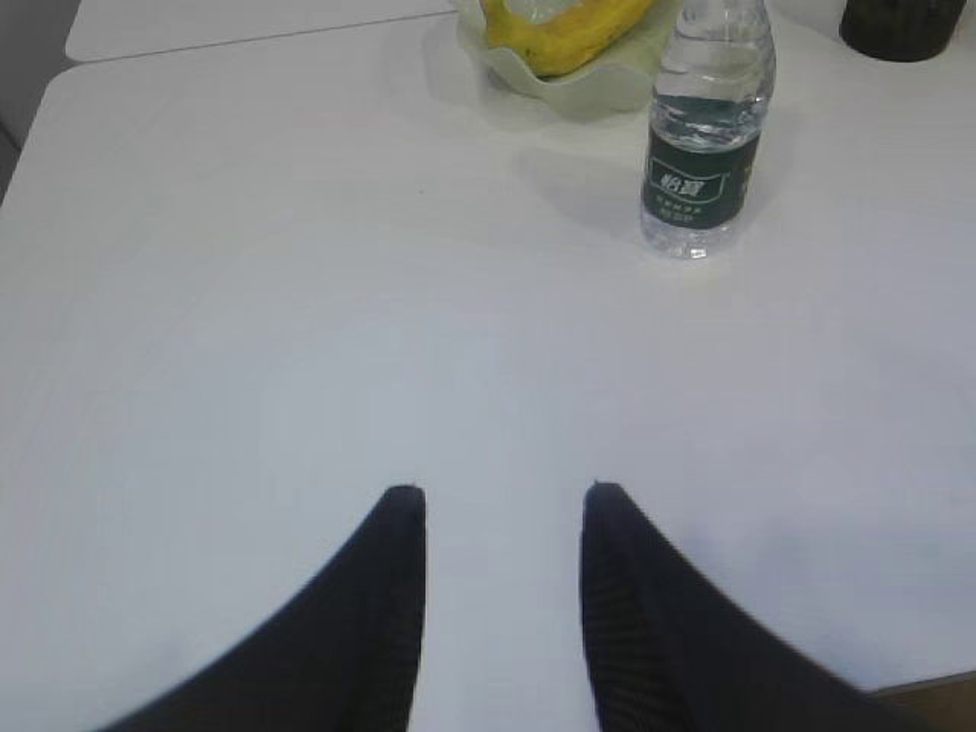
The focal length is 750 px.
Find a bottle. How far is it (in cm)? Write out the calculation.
Pixel: (702, 138)
Edge pixels: (650, 110), (758, 138)
Size in the image = √((758 - 650)² + (138 - 110)²) = 112 px
Physical size ≈ 5.8 cm
Depth = focal length × physical size / size in the image = 750 × 5.8 / 112 = 38.8 cm
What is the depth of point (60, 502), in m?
0.382
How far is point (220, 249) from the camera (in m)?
0.488
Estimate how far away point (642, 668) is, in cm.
8.0
